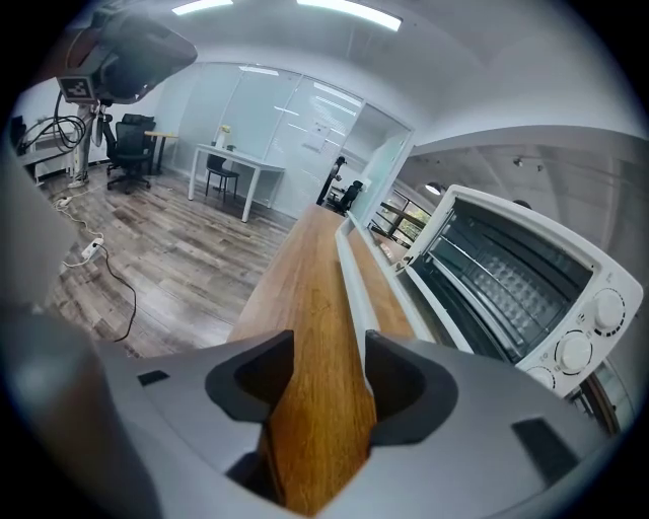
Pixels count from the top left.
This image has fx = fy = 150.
**Question:** How much farther than the spot at (x=257, y=260) is the spot at (x=305, y=173) from the camera, in centimeters? Roughly is fine.
**Answer:** 103 cm

**Question:** Find the depth of the spot at (x=316, y=115). I need it in centimeters. Roughly is fine.
**Answer:** 193 cm

**Question:** please estimate depth for the spot at (x=335, y=204)
I need it in centimeters. Roughly is fine.
**Answer:** 381 cm

**Question:** Given the spot at (x=419, y=170) and the spot at (x=238, y=212), return the one closer to the camera.
**Answer:** the spot at (x=238, y=212)

